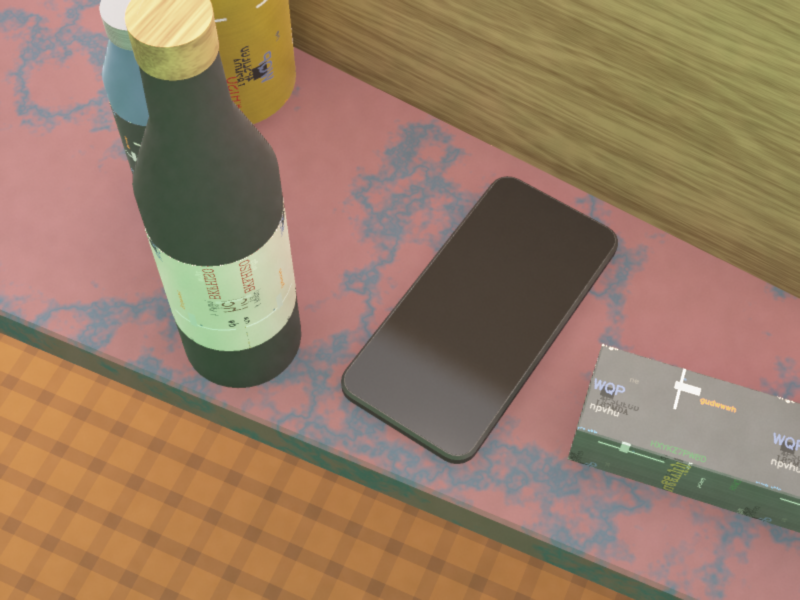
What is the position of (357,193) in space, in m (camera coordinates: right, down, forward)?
(-0.023, -0.058, 0.652)

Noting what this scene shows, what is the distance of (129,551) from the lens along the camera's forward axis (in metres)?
1.25

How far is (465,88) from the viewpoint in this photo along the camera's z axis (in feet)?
2.11

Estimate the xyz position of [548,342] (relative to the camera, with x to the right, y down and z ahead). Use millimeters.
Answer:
(75, 21, 597)

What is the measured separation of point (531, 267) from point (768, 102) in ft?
0.49

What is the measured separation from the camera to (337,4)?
2.130ft

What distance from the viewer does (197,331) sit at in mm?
548

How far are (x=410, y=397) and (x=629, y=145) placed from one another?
0.555 ft

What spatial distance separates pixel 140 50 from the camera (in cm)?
40.6

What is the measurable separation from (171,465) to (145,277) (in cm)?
70.7

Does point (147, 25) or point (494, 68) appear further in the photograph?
point (494, 68)

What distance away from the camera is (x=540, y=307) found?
607 millimetres

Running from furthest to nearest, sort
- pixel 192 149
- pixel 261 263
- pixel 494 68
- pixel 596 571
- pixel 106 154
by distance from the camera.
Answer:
pixel 106 154 → pixel 494 68 → pixel 596 571 → pixel 261 263 → pixel 192 149

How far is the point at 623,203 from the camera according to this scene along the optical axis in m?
0.64

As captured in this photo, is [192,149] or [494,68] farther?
[494,68]

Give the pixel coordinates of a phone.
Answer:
(479, 319)

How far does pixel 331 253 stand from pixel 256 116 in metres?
0.09

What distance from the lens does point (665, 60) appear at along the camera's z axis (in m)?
0.54
